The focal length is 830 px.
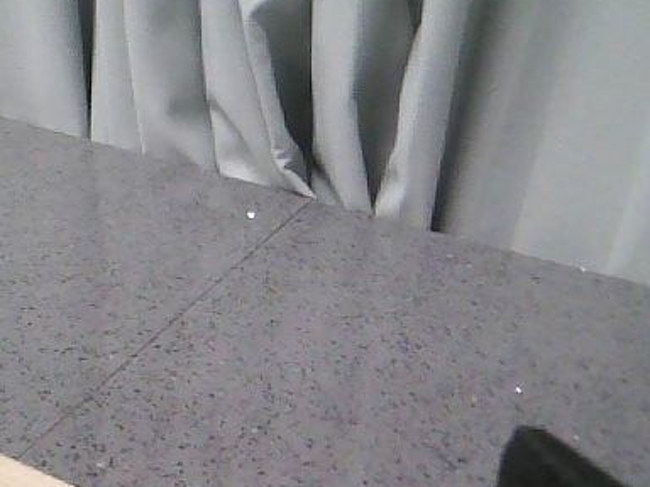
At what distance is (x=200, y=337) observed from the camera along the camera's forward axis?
429mm

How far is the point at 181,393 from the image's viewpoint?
1.273ft

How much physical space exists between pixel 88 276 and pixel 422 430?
8.40 inches

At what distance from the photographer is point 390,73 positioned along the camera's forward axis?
54.7cm

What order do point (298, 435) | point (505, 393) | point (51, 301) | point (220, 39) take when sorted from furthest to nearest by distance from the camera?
point (220, 39), point (51, 301), point (505, 393), point (298, 435)

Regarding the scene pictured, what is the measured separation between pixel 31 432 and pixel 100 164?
30.2cm

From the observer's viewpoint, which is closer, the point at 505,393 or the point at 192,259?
the point at 505,393

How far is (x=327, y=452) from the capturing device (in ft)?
1.187

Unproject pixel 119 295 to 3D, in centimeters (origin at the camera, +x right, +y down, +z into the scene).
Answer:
(-11.6, 2.9, 45.8)

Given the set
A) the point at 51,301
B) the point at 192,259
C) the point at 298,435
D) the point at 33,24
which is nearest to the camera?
the point at 298,435

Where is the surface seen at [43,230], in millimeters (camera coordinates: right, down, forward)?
(-179, -8, 515)

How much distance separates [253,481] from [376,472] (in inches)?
2.10

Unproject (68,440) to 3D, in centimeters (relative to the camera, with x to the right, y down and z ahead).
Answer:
(-11.1, 8.6, 35.0)

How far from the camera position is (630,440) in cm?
39.2

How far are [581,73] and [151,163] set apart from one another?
12.05 inches

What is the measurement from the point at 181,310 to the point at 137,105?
0.226m

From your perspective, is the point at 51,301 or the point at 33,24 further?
the point at 33,24

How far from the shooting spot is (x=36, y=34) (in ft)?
2.080

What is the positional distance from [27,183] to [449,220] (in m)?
0.298

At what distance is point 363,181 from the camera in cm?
57.2

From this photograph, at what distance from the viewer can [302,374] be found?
410mm

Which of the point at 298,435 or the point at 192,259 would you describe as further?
the point at 192,259

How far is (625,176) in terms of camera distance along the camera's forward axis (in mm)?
520
